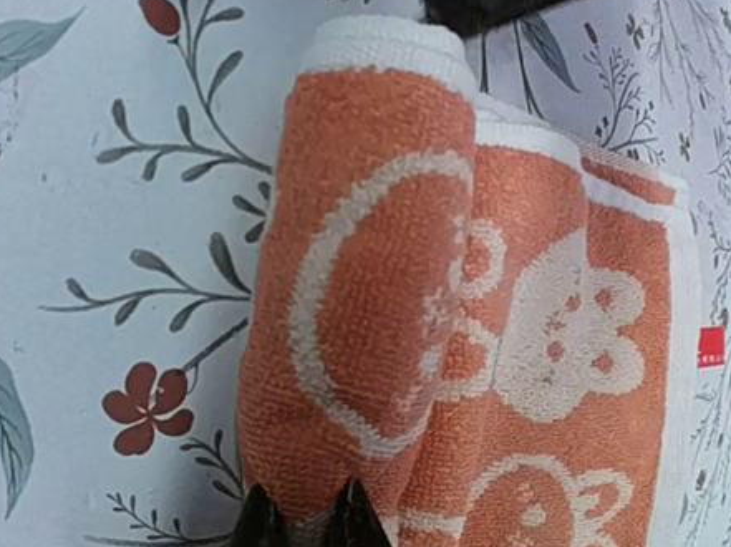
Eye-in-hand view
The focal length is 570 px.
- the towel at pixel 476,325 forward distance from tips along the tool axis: 23 millimetres
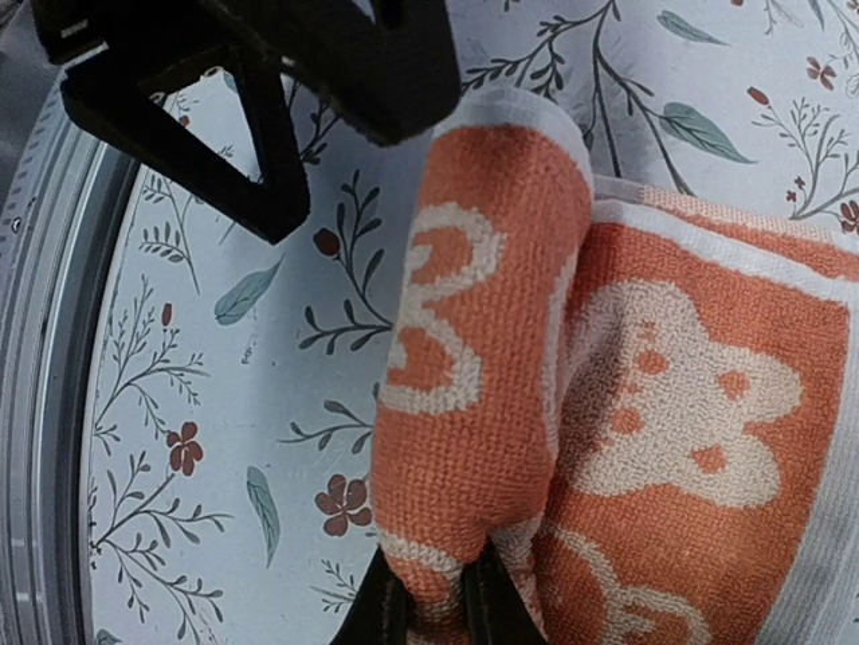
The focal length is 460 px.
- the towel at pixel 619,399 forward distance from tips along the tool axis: 21 millimetres
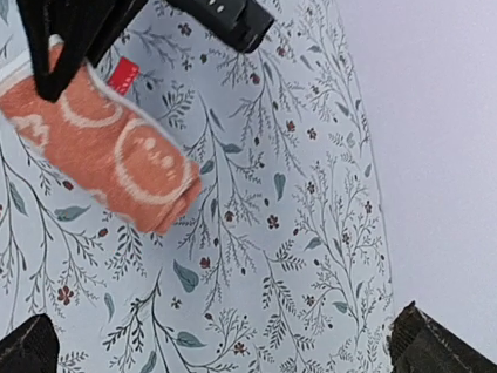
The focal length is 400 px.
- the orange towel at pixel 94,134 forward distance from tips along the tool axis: 127 millimetres
